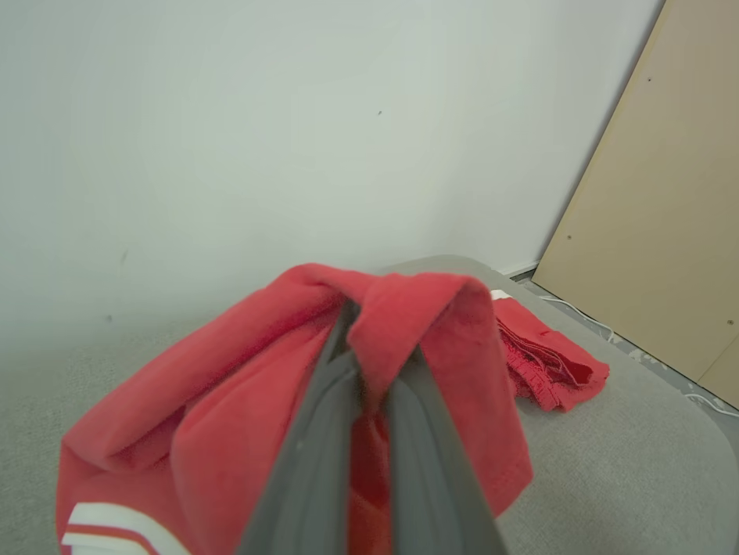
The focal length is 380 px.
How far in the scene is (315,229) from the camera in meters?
0.648

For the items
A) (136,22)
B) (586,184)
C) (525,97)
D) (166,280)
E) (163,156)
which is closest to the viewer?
(136,22)

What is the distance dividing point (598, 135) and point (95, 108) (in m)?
1.334

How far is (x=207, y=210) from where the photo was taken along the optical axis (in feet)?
1.673

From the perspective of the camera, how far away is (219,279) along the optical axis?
0.576 meters

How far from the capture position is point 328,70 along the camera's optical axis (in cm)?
51.8

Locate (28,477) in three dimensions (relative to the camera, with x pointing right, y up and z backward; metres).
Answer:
(-0.215, -0.127, -0.235)

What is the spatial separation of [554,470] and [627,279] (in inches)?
45.94

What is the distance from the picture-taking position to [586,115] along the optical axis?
3.520 ft

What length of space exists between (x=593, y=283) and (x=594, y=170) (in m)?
0.387

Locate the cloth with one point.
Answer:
(218, 417)

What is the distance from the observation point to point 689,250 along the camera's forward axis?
1.134 meters

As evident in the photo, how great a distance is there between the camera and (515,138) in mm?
902

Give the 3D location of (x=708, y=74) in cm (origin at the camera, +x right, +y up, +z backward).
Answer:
(91.3, 54.4, -98.4)

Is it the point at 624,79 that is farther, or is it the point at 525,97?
the point at 624,79

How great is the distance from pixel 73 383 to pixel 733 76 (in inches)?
58.57

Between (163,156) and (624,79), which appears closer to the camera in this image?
(163,156)

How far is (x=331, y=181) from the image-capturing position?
24.38 inches

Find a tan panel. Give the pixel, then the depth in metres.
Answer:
(726,191), 1.039 metres
